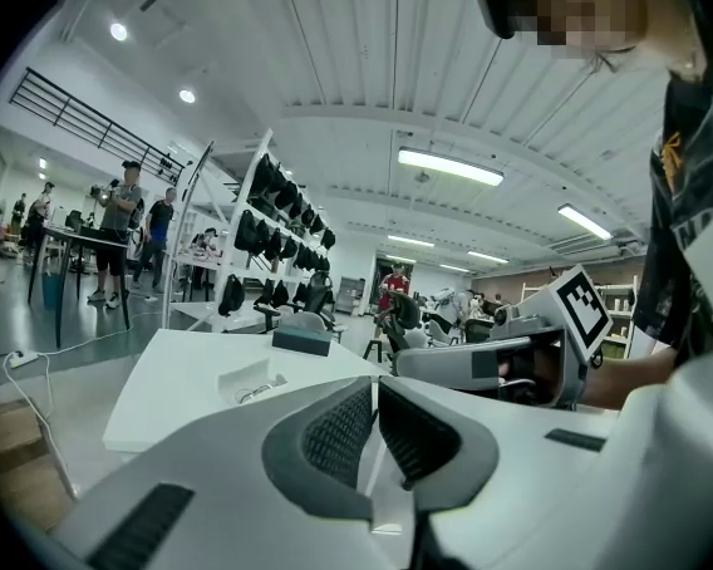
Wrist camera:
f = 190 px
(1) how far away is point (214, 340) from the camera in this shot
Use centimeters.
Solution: about 65.1 cm
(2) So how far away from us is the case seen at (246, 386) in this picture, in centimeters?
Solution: about 45.3 cm
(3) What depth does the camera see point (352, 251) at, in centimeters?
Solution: about 438.6 cm
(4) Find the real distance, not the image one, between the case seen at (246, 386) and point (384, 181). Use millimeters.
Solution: about 3354 mm
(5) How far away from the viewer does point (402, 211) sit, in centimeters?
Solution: about 367.4 cm
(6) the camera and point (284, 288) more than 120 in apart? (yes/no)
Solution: no
